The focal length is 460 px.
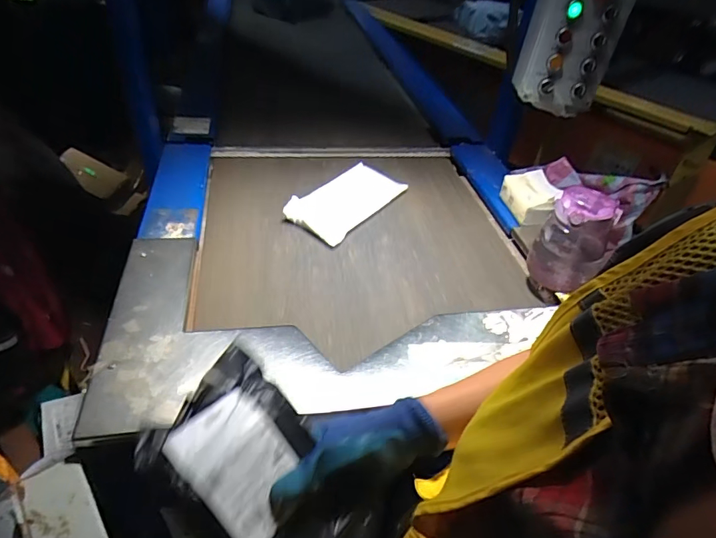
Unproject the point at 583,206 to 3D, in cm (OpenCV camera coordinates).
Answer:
(36.4, -10.1, 74.4)

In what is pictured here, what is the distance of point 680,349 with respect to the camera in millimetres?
200

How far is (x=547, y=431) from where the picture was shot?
0.271 meters

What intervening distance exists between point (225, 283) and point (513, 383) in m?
0.580

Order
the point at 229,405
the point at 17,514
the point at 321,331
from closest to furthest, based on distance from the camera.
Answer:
the point at 229,405 < the point at 17,514 < the point at 321,331

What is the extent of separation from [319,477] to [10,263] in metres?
1.099

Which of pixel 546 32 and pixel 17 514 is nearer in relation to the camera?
pixel 17 514

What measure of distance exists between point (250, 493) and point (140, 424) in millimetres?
240

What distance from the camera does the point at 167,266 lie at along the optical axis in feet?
2.528

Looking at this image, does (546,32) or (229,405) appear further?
(546,32)

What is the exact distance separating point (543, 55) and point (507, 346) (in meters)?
0.617

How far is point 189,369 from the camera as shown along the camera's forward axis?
62.4 cm

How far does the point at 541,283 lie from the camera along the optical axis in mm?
855

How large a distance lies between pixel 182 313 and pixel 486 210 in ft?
2.307

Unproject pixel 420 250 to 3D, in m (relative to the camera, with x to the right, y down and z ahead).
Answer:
(0.128, -0.037, 0.939)

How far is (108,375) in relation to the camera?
600 millimetres

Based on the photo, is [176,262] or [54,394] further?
[54,394]

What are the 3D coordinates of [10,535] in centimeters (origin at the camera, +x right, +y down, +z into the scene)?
(-36.7, 28.1, 48.7)

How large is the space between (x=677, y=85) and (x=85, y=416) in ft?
6.367

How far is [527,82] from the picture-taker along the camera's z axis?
0.969m

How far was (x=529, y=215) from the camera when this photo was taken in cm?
97.2

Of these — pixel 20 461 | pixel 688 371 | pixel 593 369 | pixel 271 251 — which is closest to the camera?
pixel 688 371

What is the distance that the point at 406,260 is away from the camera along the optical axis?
898 millimetres
